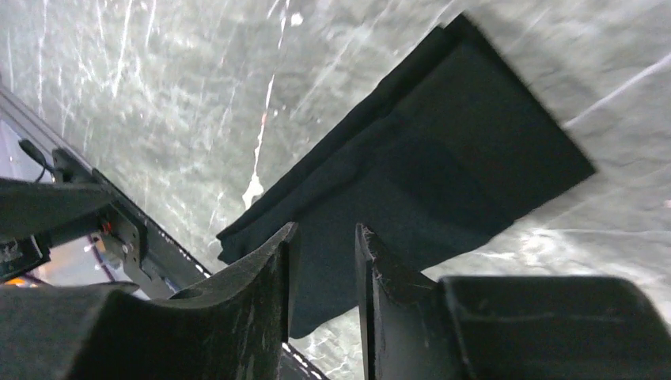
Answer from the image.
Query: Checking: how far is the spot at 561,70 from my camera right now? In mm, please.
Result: approx. 141 mm
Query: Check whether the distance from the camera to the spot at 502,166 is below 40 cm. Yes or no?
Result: yes
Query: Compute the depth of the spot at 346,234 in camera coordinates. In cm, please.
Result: approx. 23.0 cm
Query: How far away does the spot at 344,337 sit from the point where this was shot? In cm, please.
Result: approx. 26.6 cm
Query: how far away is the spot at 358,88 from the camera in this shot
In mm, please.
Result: approx. 194 mm
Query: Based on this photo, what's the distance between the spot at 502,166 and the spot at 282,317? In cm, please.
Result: approx. 12.0 cm
